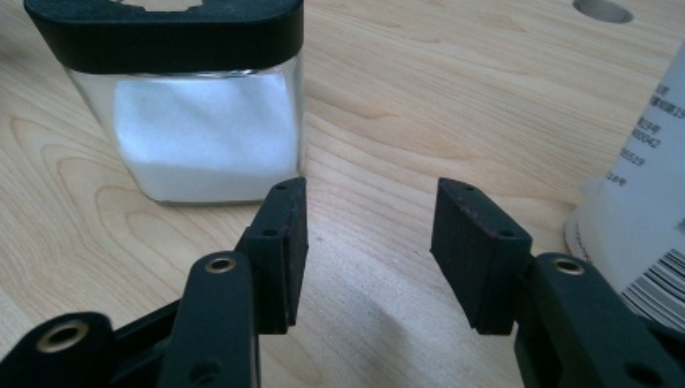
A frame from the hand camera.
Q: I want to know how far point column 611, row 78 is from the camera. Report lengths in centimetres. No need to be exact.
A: 24
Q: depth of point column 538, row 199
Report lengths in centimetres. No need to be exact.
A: 17
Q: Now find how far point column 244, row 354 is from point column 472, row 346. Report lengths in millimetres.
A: 98
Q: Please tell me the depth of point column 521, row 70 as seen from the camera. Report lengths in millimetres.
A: 237
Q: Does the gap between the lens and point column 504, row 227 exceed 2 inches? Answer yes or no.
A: Yes
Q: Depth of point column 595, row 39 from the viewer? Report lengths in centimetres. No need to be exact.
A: 27
